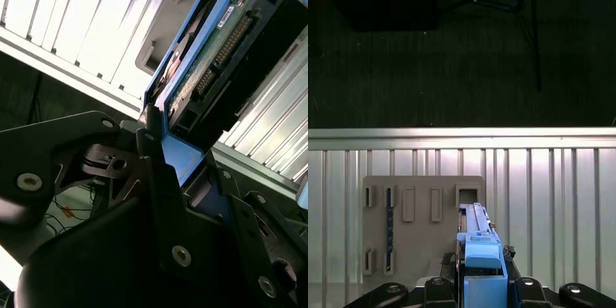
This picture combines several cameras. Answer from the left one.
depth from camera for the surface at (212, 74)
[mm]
119mm

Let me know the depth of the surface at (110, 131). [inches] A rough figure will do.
4in

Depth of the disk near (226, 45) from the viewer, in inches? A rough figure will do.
4in

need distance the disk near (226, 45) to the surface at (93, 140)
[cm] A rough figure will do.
7cm

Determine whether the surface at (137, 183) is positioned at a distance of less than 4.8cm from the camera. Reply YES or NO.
NO

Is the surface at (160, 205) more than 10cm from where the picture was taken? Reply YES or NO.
NO

